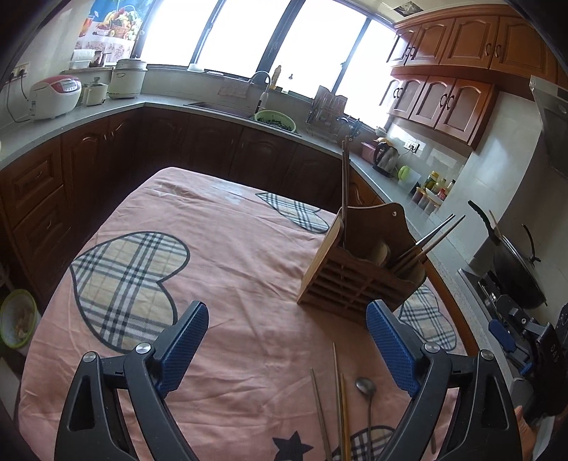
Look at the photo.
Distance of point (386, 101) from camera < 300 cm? Yes
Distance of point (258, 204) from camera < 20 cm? No
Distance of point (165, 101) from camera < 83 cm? No
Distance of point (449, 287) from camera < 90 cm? Yes
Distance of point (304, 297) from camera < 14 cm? No
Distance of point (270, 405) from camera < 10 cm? No
